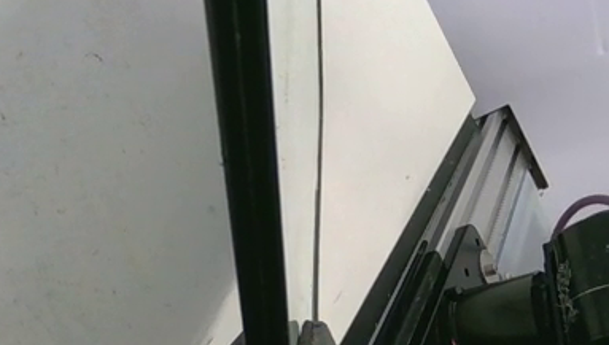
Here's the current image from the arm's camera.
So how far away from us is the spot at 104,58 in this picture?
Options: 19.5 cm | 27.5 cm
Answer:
27.5 cm
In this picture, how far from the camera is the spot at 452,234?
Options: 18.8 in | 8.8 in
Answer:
18.8 in
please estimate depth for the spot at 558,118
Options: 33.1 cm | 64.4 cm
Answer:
64.4 cm
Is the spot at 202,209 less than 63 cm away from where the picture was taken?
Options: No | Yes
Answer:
Yes
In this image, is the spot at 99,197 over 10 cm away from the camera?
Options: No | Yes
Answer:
Yes
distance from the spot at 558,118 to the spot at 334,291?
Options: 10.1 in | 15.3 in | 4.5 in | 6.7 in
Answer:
15.3 in
